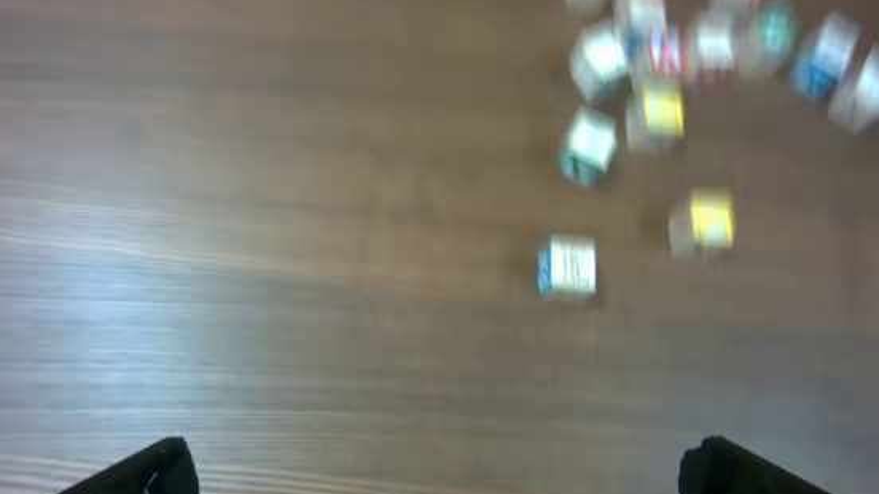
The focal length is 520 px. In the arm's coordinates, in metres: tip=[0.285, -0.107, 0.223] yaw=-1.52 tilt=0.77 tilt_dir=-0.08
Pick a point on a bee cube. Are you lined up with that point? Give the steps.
Bee cube: at (703, 223)
Where the gripper would land if lowered vertically: (396, 450)
Gap right in the image ≈ 0.205 m
Gap up in the image ≈ 0.150 m
Image right, in the arm's axes = (cos(yaw), sin(yaw)) = (cos(-1.52), sin(-1.52)) = (0.051, -0.999)
Image up, in the arm's axes = (-sin(yaw), cos(yaw)) = (0.999, 0.051)
Move = gap right * image right + gap up * image up = 0.205 * (0.051, -0.999) + 0.150 * (0.999, 0.051) = (0.160, -0.197) m
Goal = tip + move = (0.285, -0.107) + (0.160, -0.197) = (0.445, -0.304) m
Length of the move = sqrt(0.160^2 + (-0.197)^2) = 0.254 m
Lined up (within 0.02 m)? 0.254 >= 0.02, so no
